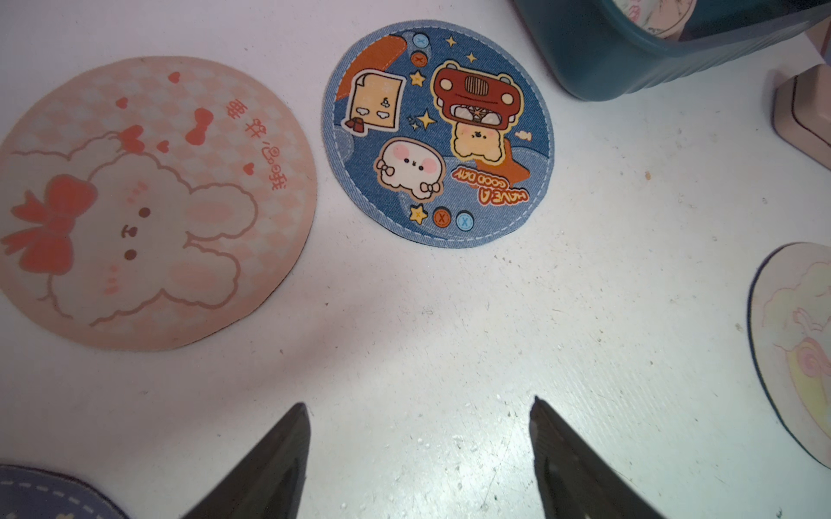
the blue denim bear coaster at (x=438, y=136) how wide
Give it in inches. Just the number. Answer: 7.2
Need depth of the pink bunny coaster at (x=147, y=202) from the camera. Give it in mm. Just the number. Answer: 178
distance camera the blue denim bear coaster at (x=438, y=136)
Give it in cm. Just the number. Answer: 22.2
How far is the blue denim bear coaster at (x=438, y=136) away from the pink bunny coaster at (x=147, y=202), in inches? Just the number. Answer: 7.7
